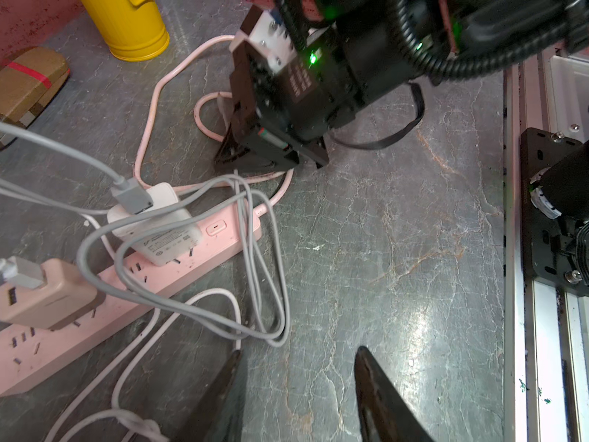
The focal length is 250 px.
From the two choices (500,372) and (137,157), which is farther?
(137,157)

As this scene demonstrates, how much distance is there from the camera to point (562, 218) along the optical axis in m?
0.253

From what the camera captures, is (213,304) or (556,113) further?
(556,113)

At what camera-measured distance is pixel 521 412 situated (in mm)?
199

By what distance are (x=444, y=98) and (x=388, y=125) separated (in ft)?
0.343

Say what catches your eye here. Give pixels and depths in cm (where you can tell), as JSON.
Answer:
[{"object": "pink charger", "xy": [45, 302], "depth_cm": 17.1}, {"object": "pink power strip", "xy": [102, 298]}, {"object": "white charger", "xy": [157, 225], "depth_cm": 18.1}]

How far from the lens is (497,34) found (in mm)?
116

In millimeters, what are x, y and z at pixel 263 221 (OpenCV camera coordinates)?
(-34, 1, 272)

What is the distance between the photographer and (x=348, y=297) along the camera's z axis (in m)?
0.238

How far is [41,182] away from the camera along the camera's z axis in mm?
292

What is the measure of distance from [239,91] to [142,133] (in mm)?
217

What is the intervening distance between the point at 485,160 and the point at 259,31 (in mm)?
300

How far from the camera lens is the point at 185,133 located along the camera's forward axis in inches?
12.82

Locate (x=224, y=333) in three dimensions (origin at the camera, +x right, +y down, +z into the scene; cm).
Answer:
(-6.1, 9.2, 21.8)

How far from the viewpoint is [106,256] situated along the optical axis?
10.05 inches

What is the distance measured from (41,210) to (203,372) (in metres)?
0.249

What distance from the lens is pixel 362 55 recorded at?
0.154 metres
